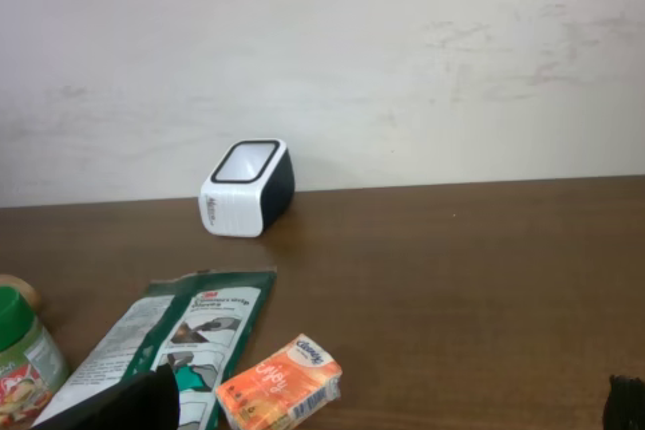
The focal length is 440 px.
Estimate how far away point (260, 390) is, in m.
0.286
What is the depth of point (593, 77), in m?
0.529
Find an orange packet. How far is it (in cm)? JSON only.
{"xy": [272, 395], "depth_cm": 28.3}
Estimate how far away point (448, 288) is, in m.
0.408
